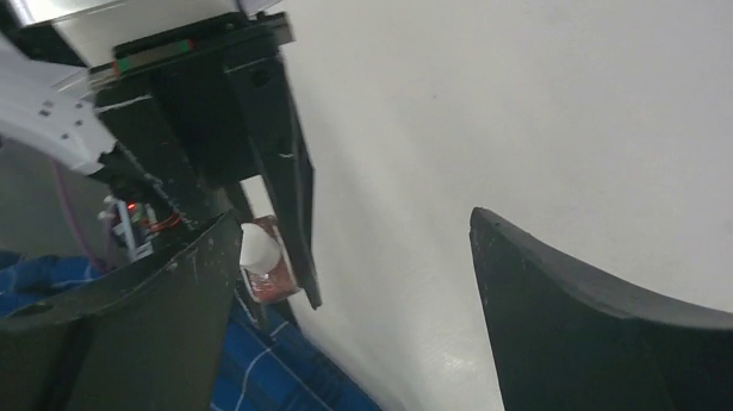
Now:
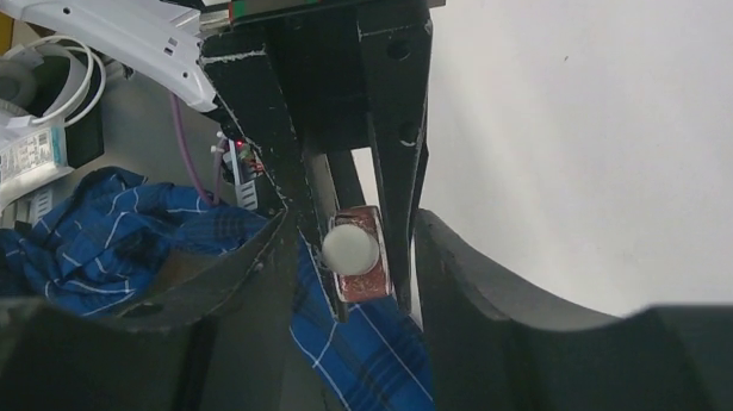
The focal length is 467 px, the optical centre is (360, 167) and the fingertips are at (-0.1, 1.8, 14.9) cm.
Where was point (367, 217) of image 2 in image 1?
[266, 225]
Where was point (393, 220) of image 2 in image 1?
[287, 223]
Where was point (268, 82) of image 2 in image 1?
[158, 121]
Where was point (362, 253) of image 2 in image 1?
[268, 251]
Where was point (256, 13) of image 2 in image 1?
[139, 66]
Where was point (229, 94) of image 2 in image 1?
[125, 136]
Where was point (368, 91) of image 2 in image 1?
[245, 117]
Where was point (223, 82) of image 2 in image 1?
[118, 126]
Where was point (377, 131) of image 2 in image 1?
[259, 151]
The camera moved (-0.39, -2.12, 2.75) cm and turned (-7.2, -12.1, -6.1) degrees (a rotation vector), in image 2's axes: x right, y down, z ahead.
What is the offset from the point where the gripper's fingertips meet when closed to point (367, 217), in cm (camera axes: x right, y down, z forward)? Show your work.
Same point in image 1: (266, 225)
Lens distortion: small
With the camera's turn undone = (266, 225) rotated by (7.2, 12.1, 6.1) degrees = (364, 161)
Parallax in y = 161 - 217 = -56 px
Pixels from centre = 161 - 167 = -6 px
Depth = (focal length * move down - pixels from centre * move ahead) / parallax = (467 * (-2.12) - (-6) * 2.75) / (-56) = (-990.04 - (-16.5)) / (-56) = -973.54 / (-56) = 17.4 cm
Right of the camera = (x - centre x) * depth / focal length = (367 - 360) * 17.4 / 467 = 0.3 cm
Down from the camera = (y - centre y) * depth / focal length = (217 - 167) * 17.4 / 467 = 1.9 cm
Offset = (right, down, depth) - fingertips = (0.3, 1.9, 17.4) - (-0.1, 1.8, 14.9) = (0.4, 0.1, 2.5) cm
Between the fingers? no
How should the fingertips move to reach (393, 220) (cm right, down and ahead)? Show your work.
Same point in image 1: (287, 223)
Lens distortion: small
With the camera's turn undone = (287, 223) rotated by (7.2, 12.1, 6.1) degrees = (384, 161)
Parallax in y = 161 - 220 = -59 px
Pixels from centre = 161 - 167 = -6 px
Depth = (focal length * move down - pixels from centre * move ahead) / parallax = (467 * (-2.12) - (-6) * 2.75) / (-59) = (-990.04 - (-16.5)) / (-59) = -973.54 / (-59) = 16.5 cm
Right of the camera = (x - centre x) * depth / focal length = (393 - 360) * 16.5 / 467 = 1.2 cm
Down from the camera = (y - centre y) * depth / focal length = (220 - 167) * 16.5 / 467 = 1.9 cm
Offset = (right, down, depth) - fingertips = (1.2, 1.9, 16.5) - (-0.1, 1.8, 14.9) = (1.3, 0.1, 1.6) cm
Between the fingers? maybe
